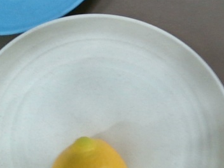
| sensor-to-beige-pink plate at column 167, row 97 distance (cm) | 20 |
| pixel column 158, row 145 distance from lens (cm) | 21 |
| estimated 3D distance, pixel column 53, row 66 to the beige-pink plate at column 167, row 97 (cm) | 10 |
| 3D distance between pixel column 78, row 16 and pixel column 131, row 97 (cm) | 8 |
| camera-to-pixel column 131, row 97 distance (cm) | 21 |
